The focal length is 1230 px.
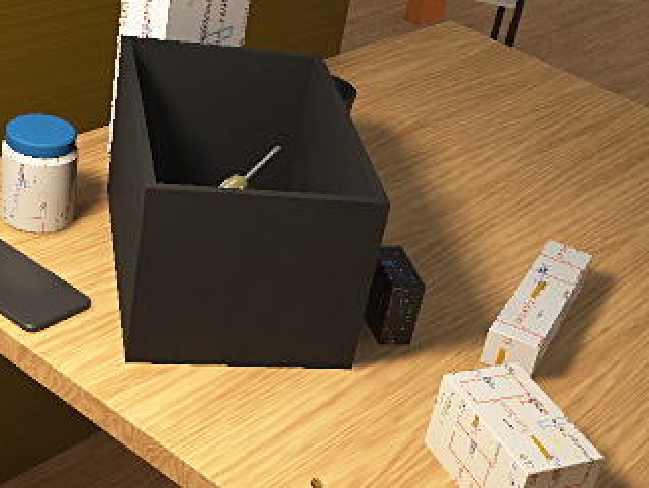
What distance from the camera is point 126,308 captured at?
1057 millimetres

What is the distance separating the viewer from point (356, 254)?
3.382 ft

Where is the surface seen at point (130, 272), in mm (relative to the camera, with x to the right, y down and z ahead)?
(-163, 24, 1039)

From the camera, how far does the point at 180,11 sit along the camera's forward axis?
1265mm

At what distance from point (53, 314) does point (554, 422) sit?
43.8 centimetres

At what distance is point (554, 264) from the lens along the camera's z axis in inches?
49.19

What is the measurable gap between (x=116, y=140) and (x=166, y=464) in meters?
0.378

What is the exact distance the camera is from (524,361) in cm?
112.2

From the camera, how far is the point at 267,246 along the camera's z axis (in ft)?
3.312

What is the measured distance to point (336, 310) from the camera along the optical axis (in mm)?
1058

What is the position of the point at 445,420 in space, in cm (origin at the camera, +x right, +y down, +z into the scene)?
(9.8, 14.2, 99.1)

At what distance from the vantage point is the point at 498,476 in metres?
0.932

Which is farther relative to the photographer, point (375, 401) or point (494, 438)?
point (375, 401)

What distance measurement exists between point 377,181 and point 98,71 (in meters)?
0.735

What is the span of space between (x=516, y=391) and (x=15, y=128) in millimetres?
528
